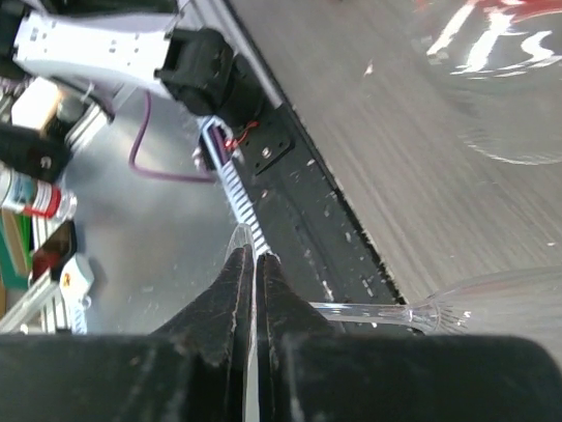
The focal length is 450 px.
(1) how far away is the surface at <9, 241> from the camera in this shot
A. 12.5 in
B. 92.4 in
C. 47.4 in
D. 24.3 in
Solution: C.
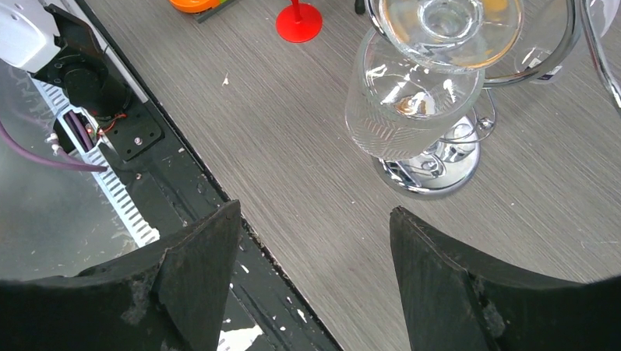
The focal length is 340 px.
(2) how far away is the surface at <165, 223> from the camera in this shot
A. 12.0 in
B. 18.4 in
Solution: B.
